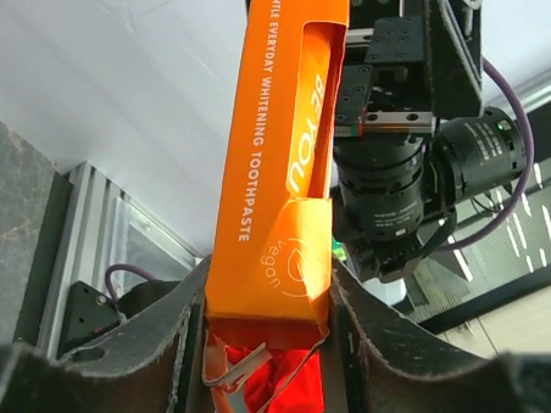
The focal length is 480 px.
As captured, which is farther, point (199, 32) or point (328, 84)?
point (199, 32)

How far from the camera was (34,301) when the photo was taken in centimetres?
48.6

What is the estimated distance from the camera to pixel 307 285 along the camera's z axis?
0.355 ft

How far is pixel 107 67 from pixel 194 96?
0.380ft

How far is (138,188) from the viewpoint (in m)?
0.734

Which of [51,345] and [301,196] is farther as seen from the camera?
[301,196]

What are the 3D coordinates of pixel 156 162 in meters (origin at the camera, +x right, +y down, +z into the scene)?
(-0.177, -0.065, 0.709)

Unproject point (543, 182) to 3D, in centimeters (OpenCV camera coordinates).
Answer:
(243.3, -22.2, 431.0)

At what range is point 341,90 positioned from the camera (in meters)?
0.257

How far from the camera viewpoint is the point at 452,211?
354mm

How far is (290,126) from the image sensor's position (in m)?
0.123

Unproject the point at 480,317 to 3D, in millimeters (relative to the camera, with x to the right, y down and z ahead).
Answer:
(1757, 949, 4073)

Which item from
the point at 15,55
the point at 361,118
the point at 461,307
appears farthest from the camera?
the point at 461,307

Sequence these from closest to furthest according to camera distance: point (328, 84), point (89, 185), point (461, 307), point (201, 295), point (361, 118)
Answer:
point (201, 295) → point (328, 84) → point (361, 118) → point (89, 185) → point (461, 307)

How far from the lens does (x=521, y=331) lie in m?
3.849

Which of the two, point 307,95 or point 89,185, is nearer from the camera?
point 307,95

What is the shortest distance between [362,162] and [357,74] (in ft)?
0.169

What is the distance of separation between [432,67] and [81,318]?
44.5 centimetres

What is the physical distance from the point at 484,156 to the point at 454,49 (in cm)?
13.7

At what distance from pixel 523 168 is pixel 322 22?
246mm

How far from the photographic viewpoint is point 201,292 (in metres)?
0.112

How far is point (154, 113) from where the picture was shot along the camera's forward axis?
2.132 ft
